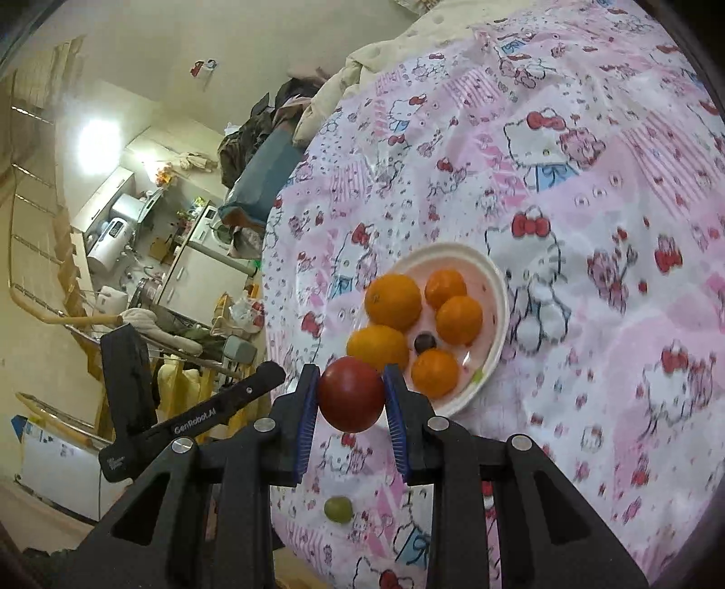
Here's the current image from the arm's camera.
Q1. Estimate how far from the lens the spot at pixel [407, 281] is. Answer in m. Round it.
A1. 0.29 meters

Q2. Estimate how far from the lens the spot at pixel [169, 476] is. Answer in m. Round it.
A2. 0.05 meters

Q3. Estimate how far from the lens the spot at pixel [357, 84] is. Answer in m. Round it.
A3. 0.72 meters

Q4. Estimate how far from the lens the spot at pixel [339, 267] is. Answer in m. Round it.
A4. 0.44 meters

